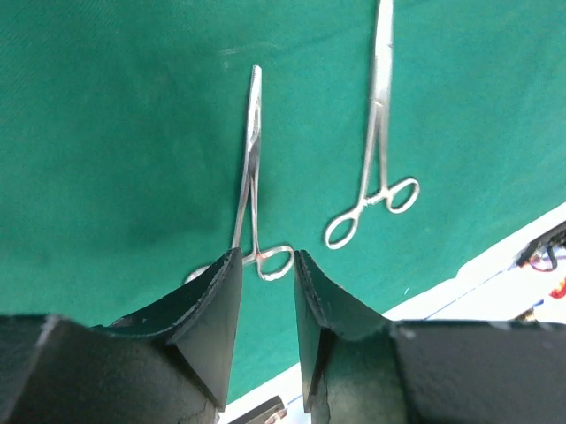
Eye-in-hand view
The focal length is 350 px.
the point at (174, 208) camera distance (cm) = 14.1
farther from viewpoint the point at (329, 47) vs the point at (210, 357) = point at (329, 47)
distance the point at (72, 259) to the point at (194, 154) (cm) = 6.2
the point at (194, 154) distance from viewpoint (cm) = 12.8
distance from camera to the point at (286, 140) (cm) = 14.5
